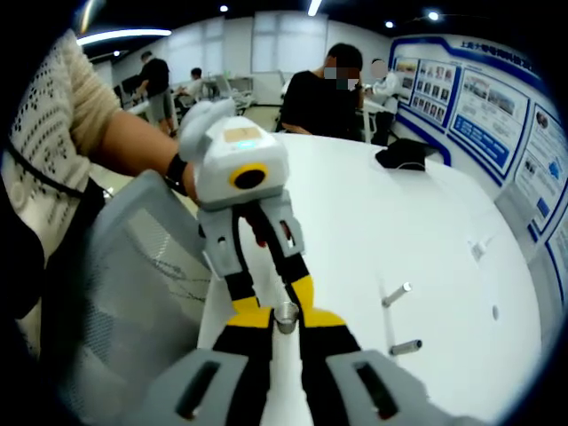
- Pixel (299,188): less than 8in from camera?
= Nope
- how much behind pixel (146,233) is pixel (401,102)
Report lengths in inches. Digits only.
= 98.9
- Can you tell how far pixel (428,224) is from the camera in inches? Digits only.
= 13.7
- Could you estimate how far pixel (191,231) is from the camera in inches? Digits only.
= 9.2
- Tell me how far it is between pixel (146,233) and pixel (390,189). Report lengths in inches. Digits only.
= 20.3
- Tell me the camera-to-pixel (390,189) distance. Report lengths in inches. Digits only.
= 16.9
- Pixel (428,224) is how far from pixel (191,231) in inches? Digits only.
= 18.8
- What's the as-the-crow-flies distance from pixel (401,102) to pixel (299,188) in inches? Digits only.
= 157.0
